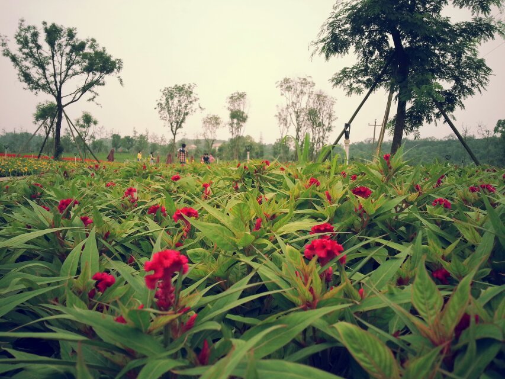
1. Between the pink flower at (324, 250) and the red celosia flower at (164, 267), what's the distance?
Approximately 23.4 cm.
2. Find the true width of the green leaf at (426, 296).
My estimate is 3.8 cm.
3. What is the longest dimension of the pink flower at (324, 250)?
It measures roughly 6.2 cm.
4. Can you tell how far the pink flower at (324, 250) is from the camera?
It's 50.8 cm away.
